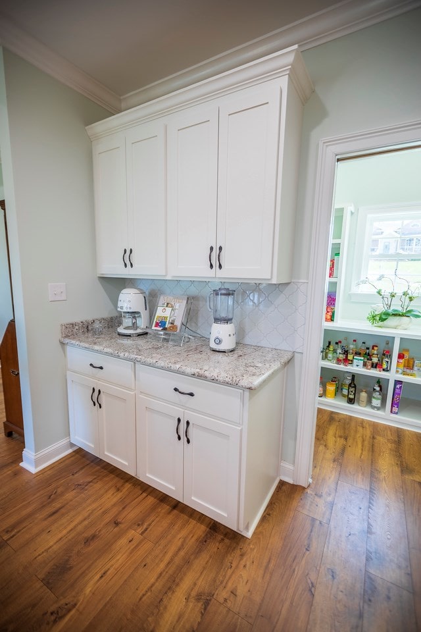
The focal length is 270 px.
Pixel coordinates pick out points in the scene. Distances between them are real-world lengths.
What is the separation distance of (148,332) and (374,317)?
225cm

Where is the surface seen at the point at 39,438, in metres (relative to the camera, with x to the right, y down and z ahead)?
(-1.21, 0.86, 1.93)

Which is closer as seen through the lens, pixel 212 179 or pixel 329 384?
pixel 212 179

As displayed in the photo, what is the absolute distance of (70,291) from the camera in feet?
6.73

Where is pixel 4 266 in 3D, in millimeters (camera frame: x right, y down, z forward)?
(-2663, -633, 3541)

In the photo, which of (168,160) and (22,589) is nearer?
(22,589)

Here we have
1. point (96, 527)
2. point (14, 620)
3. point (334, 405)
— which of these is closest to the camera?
point (14, 620)

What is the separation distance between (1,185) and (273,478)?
171 inches

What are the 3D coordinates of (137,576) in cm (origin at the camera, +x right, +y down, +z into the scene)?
(-33, 120, 126)

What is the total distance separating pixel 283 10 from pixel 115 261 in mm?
1738

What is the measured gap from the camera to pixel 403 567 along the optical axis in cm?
132

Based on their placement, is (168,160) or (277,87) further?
(168,160)

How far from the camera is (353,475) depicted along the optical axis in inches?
76.3

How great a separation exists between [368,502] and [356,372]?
1.30m

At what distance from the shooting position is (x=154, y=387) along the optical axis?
1.57 meters

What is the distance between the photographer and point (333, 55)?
59.1 inches

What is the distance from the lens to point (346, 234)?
2.91 m

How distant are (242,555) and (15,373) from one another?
6.58 feet

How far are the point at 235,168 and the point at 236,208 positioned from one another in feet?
0.68

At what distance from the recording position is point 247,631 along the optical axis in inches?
42.2

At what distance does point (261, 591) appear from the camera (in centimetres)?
121

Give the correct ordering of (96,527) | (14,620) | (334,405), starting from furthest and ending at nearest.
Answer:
(334,405)
(96,527)
(14,620)

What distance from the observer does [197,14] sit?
4.79ft
